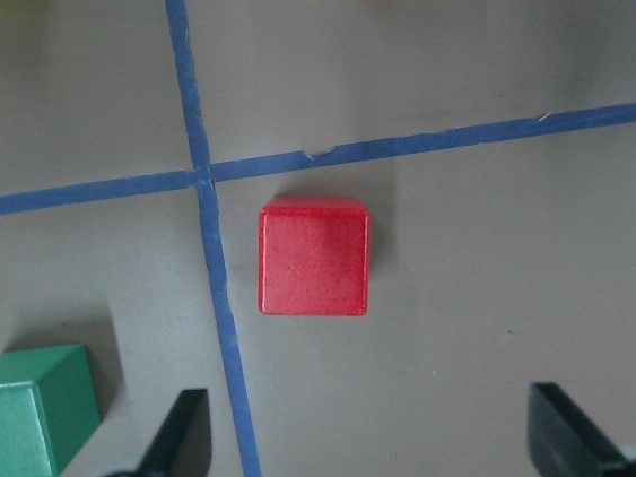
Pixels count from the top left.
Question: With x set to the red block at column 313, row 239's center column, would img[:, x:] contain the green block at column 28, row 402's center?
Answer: No.

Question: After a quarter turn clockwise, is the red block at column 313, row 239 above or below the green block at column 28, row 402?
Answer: Below.

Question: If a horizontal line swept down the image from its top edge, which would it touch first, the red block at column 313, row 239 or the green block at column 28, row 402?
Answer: The red block.

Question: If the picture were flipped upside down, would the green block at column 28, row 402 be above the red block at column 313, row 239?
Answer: Yes.

